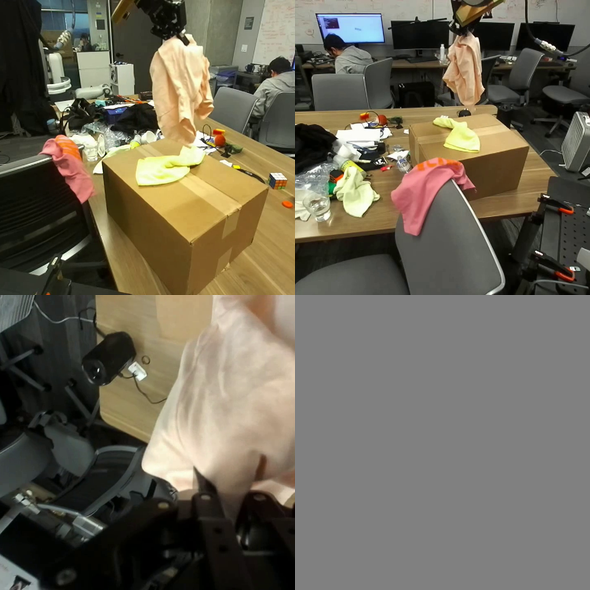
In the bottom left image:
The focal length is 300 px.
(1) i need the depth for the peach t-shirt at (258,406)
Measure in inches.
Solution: about 5.1 inches
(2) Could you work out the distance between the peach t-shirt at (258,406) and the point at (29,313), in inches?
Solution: about 104.1 inches
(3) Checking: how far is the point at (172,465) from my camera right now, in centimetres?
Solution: about 15.7 centimetres
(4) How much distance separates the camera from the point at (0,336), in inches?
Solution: about 109.1 inches
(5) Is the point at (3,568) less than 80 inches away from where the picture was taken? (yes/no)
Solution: no
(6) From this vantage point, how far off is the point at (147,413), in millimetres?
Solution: about 1260 millimetres
